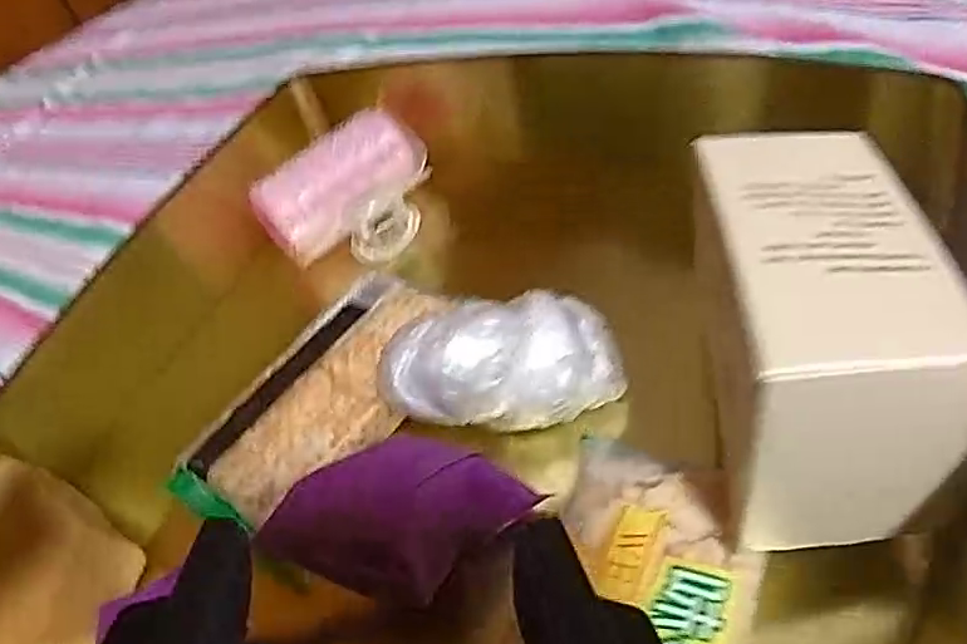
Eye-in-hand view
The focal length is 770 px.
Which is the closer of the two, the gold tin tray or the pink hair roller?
the gold tin tray
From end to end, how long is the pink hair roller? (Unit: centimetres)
approximately 7.2 cm
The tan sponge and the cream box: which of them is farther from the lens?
the tan sponge
